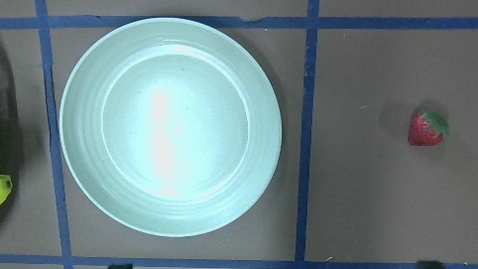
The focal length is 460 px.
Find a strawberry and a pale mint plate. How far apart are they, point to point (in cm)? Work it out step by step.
Strawberry: pixel (428, 126), depth ≈ 39.7 cm
Pale mint plate: pixel (171, 115), depth ≈ 42.4 cm
Difference in the image plane ≈ 22.5 cm
Depth difference = 42.4 - 39.7 = 2.7 cm
Straight-line distance = √(difference in the image plane² + depth difference²) = √(22.5² + 2.7²) = 22.7 cm
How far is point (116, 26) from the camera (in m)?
0.41
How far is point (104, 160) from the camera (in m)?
0.43
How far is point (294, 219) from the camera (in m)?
0.46
